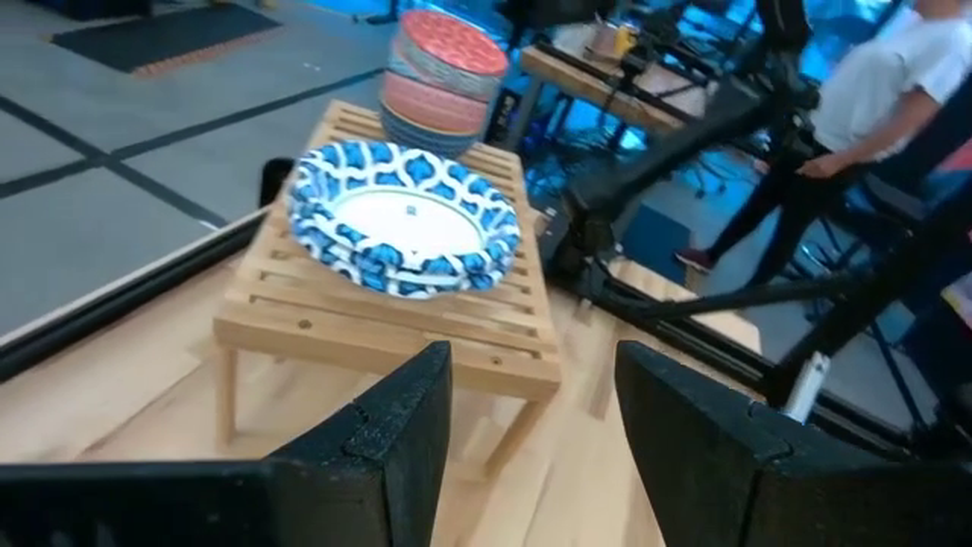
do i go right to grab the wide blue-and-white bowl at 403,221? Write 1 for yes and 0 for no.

0

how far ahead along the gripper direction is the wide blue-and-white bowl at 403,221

roughly 34.5 centimetres

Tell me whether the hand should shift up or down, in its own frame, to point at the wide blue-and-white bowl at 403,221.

down

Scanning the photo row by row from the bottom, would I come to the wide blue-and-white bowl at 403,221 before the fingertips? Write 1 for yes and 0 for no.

0

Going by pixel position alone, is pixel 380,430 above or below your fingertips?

below

